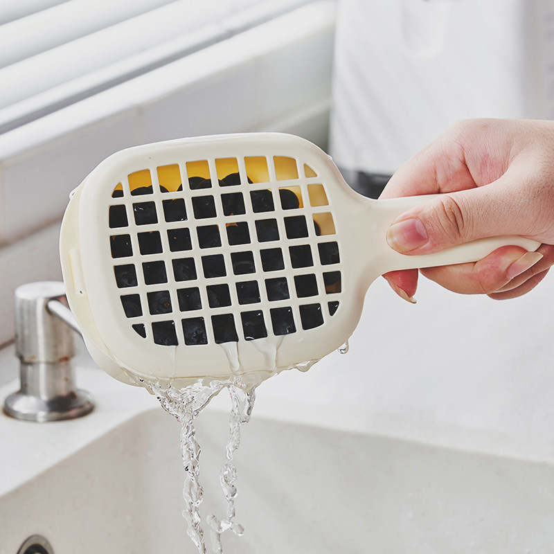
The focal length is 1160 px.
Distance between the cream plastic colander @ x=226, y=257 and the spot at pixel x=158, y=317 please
Approximately 4.3 cm.

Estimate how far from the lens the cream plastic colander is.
Close to 54.9 cm.

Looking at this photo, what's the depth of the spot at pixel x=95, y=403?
Approximately 73.7 cm.

